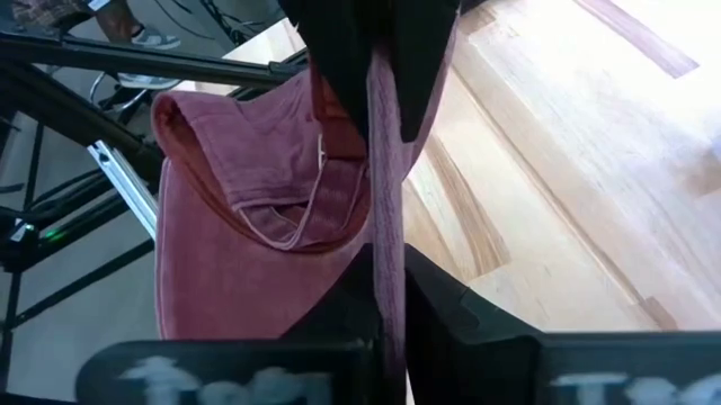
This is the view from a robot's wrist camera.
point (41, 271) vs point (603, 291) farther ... Point (41, 271)
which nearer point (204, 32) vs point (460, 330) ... Point (460, 330)
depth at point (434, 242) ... 330 mm
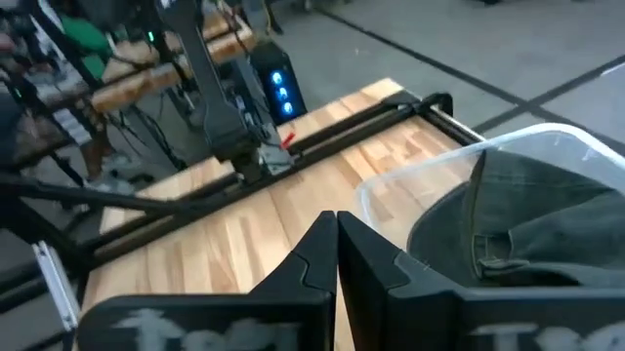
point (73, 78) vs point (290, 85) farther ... Point (290, 85)
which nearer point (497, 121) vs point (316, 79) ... Point (497, 121)
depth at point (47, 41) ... 1428 mm
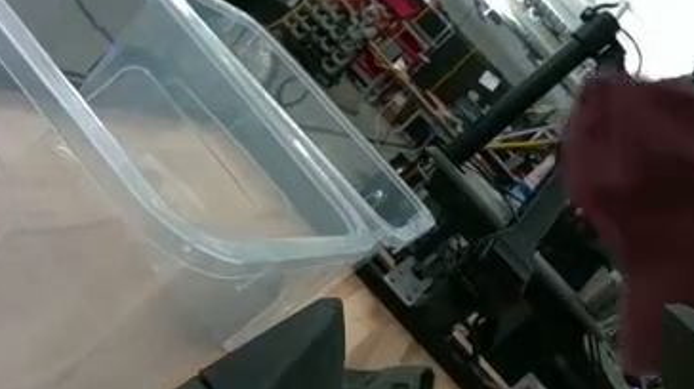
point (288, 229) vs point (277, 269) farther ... Point (288, 229)
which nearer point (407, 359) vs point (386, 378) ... Point (386, 378)
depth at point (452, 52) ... 4647 mm
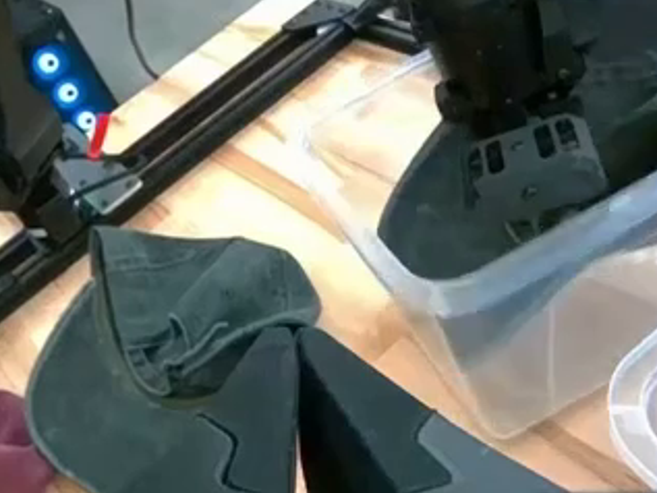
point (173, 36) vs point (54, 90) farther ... Point (173, 36)
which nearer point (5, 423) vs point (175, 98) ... Point (5, 423)
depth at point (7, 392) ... 512 mm
